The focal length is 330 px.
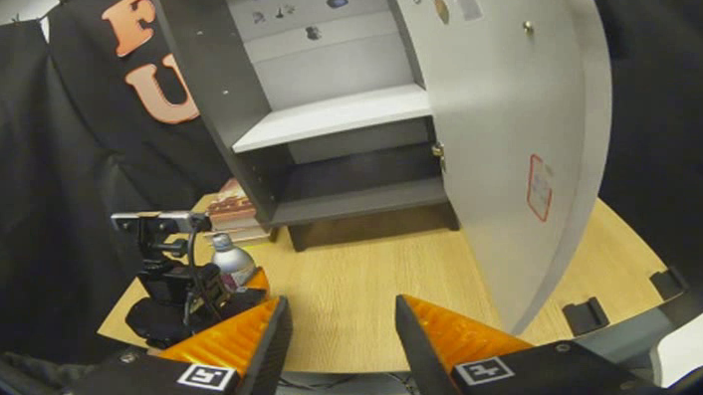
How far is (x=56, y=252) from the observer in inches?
40.55

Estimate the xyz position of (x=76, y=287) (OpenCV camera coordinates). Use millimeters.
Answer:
(-1325, 495, 1104)

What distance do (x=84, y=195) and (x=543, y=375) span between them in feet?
5.296

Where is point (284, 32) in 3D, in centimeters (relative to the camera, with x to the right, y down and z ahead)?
(-18.5, -55.1, 83.4)

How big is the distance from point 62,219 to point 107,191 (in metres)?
0.314

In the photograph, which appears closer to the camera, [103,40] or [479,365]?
[479,365]

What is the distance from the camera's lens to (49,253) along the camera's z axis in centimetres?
98.7

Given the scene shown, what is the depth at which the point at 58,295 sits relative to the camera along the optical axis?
98.4 cm

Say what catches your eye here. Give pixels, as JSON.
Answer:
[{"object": "open door", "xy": [502, 73]}, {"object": "bottle", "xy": [231, 257]}]

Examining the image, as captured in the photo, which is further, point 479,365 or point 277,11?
point 277,11

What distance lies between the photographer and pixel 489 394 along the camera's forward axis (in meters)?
0.064

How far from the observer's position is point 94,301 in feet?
3.897

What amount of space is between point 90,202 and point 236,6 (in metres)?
1.130

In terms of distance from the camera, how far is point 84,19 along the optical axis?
2.733 feet

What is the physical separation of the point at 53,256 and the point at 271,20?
1.468 m

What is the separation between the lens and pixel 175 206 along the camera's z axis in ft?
4.471

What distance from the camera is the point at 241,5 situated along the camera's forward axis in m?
0.764
